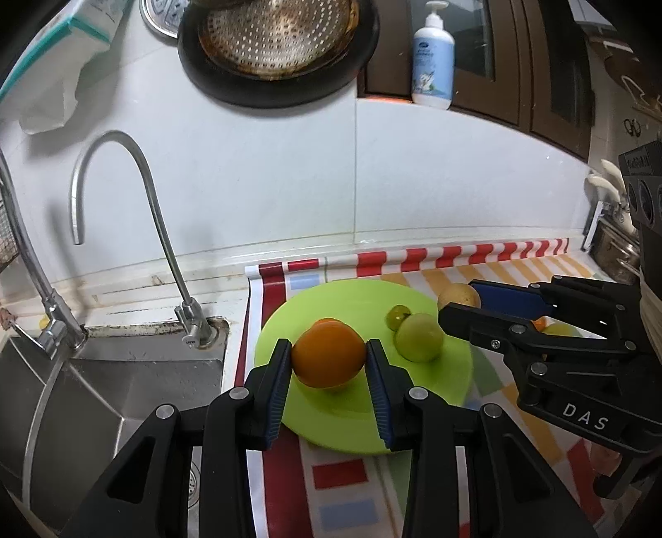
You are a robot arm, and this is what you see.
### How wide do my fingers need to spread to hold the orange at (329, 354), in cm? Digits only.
3.4

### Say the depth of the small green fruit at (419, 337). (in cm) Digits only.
22.1

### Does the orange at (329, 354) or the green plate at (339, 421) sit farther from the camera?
green plate

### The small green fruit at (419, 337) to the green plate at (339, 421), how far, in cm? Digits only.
10.4

